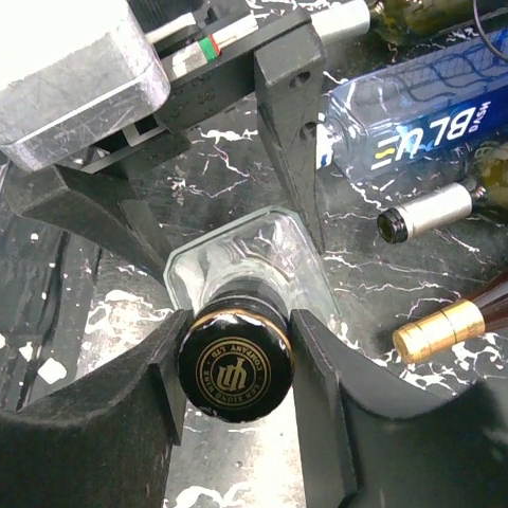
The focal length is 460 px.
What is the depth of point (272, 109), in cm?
16.3
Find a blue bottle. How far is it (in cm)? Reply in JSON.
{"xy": [431, 103], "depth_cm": 35.0}
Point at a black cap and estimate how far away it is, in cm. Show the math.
Location: (389, 221)
Edges: (387, 210), (396, 243)
Size in the image = √((396 − 387)² + (243 − 210)²) = 34 px
True size ≈ 2.6 cm
Depth = focal length × true size / size in the image = 460 × 2.6 / 34 = 35.2 cm
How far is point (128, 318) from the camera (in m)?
0.382
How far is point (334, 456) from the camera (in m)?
0.074
